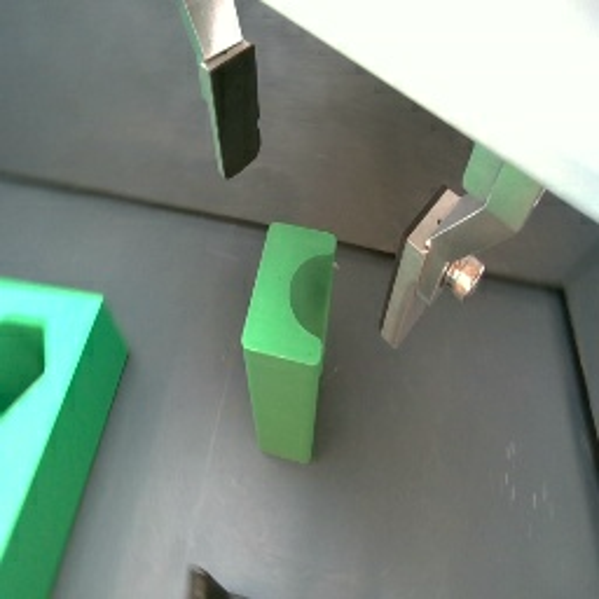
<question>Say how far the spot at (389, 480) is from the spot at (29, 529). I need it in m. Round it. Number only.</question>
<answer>0.20</answer>
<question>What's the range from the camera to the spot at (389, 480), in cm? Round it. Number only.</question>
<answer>23</answer>
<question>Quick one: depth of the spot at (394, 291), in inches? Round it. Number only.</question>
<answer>5</answer>
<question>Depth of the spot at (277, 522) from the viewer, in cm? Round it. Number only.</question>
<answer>22</answer>
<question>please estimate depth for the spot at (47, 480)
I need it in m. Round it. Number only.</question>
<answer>0.19</answer>
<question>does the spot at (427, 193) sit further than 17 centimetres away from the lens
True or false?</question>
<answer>True.</answer>
